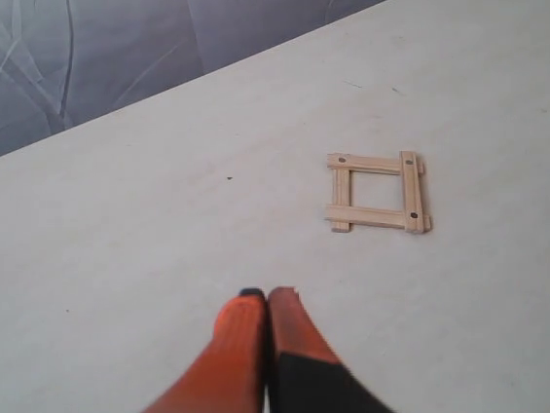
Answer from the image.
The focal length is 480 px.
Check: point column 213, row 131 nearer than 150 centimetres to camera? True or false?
true

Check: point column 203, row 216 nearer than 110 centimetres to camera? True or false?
true

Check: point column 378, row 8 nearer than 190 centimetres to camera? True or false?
true

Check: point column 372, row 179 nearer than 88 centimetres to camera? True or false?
true

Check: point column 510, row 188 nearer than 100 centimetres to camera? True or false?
true

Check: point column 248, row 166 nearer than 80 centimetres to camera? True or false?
true

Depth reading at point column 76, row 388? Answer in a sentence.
In this image, the depth of point column 76, row 388 is roughly 43.1 centimetres.

